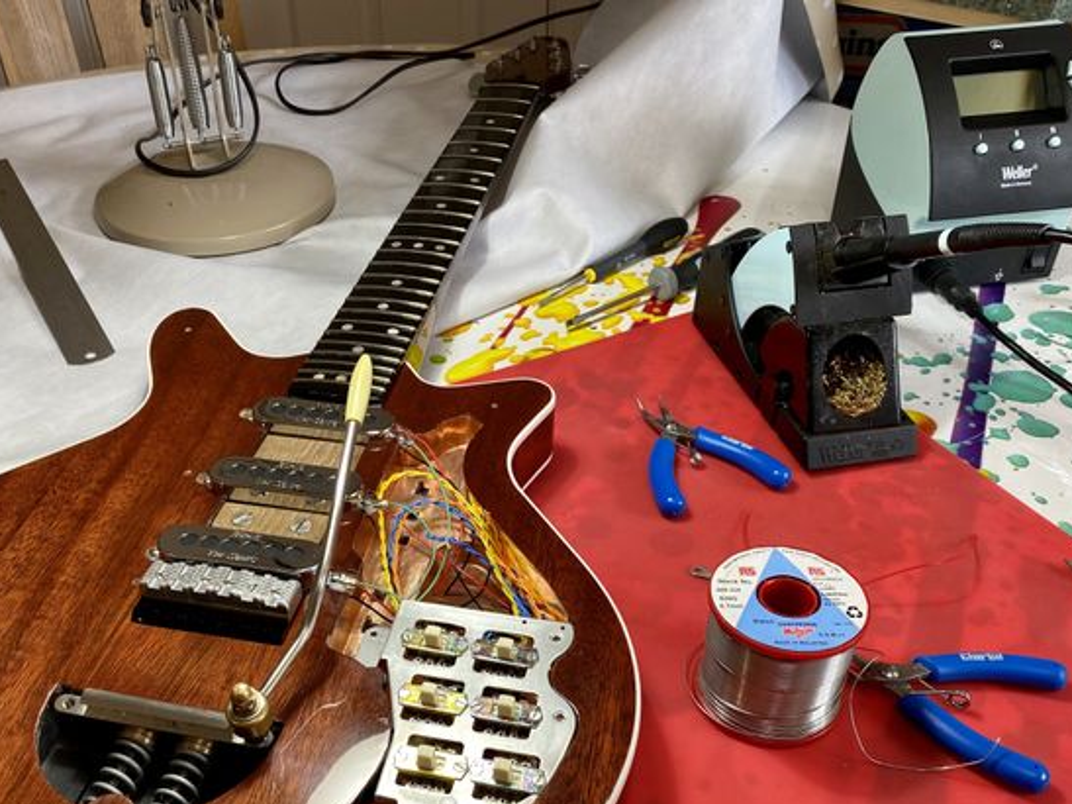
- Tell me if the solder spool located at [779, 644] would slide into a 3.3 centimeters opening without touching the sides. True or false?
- False.
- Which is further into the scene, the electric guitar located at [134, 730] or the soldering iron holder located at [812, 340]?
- It's the soldering iron holder.
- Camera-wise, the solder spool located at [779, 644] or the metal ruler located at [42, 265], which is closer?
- The solder spool is nearer.
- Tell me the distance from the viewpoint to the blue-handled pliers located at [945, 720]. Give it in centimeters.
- The blue-handled pliers located at [945, 720] sits about 58.1 centimeters away.
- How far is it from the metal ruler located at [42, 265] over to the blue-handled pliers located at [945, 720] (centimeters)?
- Roughly 59.9 centimeters in a straight line.
